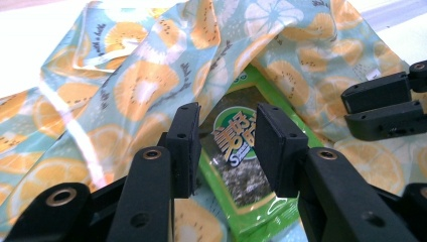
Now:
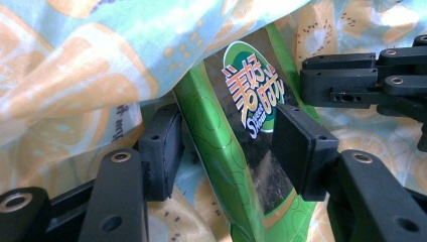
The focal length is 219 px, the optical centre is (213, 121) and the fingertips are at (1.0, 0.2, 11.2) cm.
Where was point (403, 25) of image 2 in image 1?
[351, 50]
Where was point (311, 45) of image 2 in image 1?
[286, 88]
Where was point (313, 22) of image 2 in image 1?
[274, 76]
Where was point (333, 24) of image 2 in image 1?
[294, 71]
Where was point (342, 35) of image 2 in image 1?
[311, 73]
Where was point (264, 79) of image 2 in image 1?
[249, 124]
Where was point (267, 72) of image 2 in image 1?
[252, 119]
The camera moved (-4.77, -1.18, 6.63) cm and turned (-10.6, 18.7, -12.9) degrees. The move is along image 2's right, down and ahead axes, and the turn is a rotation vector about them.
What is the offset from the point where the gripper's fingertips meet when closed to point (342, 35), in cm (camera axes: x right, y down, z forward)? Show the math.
In image 1: (311, 73)
Lens distortion: small
With the camera's turn undone = (311, 73) rotated by (10.6, -18.7, 12.9) degrees = (249, 50)
Parallax in x = 249 - 342 = -93 px
Pixels from centre = 249 - 213 = 36 px
Depth = (focal length * move right - pixels from centre * move ahead) / parallax = (219 * (-4.77) - 36 * 6.63) / (-93) = (-1044.63 - 238.68) / (-93) = -1283.31 / (-93) = 13.8 cm
Right of the camera = (x - centre x) * depth / focal length = (342 - 213) * 13.8 / 219 = 8.1 cm
Down from the camera = (y - centre y) * depth / focal length = (35 - 121) * 13.8 / 219 = -5.4 cm
From the fingertips = (right, down, depth) - fingertips = (8.1, -5.4, 13.8) - (1.0, 0.2, 11.2) = (7.1, -5.6, 2.6) cm
Would the fingertips close on that exact spot? no
